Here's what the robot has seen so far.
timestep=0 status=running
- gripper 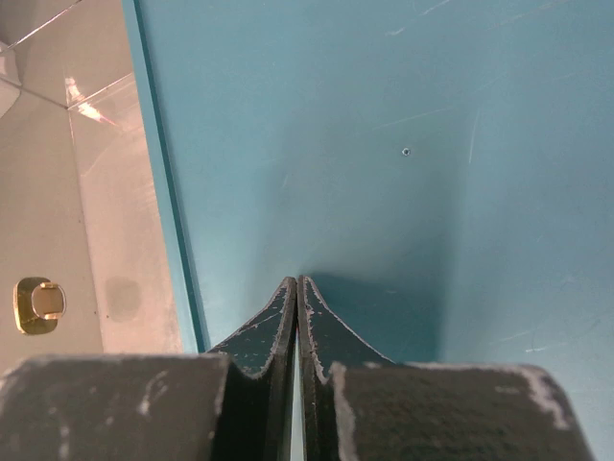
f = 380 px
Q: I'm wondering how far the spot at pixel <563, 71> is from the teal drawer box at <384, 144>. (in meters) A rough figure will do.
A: ~0.07 metres
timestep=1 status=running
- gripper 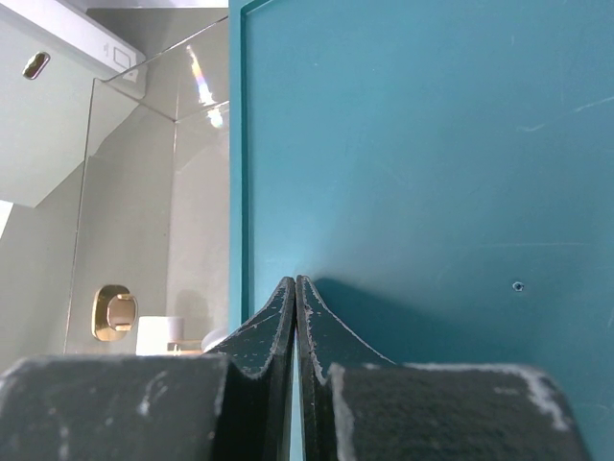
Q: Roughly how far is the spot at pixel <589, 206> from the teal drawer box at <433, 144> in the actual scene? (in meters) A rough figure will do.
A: ~0.05 metres
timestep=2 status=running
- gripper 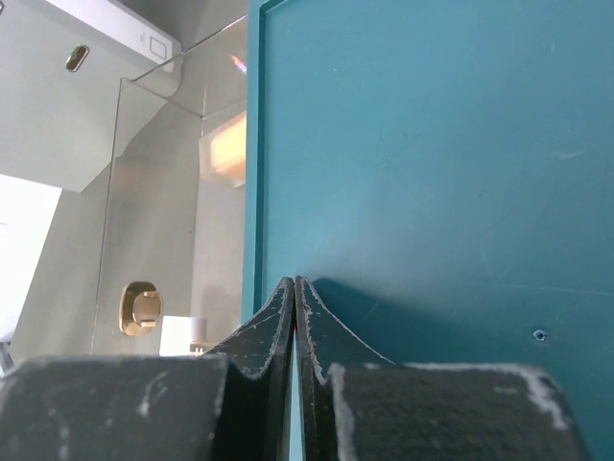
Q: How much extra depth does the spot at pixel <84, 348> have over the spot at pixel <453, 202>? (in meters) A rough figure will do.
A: ~0.40 metres
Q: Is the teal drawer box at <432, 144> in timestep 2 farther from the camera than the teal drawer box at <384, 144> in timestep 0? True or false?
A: false
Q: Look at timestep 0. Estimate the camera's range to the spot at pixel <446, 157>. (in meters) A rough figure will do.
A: ~0.14 metres
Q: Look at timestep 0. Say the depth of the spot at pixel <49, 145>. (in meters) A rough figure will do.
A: ~0.32 metres
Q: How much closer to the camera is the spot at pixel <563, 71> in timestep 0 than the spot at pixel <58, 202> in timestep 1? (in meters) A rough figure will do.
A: 0.40 metres
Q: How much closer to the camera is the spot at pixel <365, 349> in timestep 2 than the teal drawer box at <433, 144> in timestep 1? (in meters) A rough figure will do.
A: 0.05 metres
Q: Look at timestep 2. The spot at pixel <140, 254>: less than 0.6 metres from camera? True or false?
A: true
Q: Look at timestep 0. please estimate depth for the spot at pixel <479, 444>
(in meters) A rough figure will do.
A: ~0.03 metres
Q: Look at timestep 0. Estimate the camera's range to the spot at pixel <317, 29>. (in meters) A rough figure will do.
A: ~0.16 metres
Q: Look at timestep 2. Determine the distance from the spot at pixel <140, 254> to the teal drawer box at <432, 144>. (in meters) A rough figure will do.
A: ~0.23 metres
